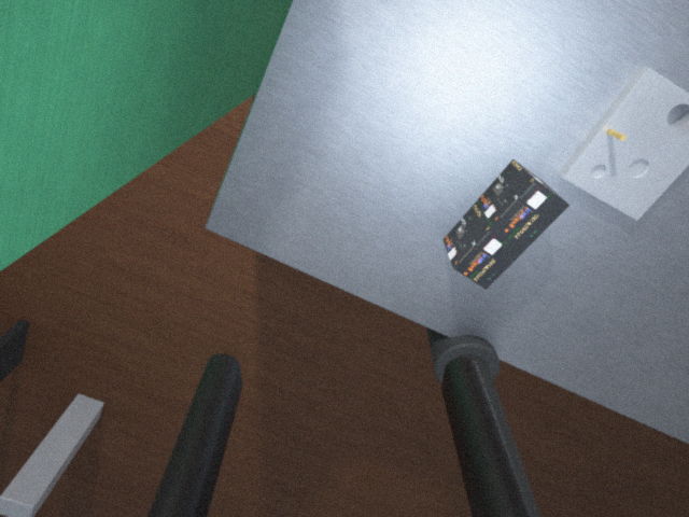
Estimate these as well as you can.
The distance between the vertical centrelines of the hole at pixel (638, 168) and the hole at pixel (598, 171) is 1.6in.
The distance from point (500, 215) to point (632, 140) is 6.5in.
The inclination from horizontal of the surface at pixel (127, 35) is 90 degrees.
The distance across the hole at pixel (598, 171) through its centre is 0.6in.
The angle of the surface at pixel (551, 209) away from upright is 90 degrees.
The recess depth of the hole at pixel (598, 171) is 0.2in.
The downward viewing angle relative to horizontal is 61 degrees.
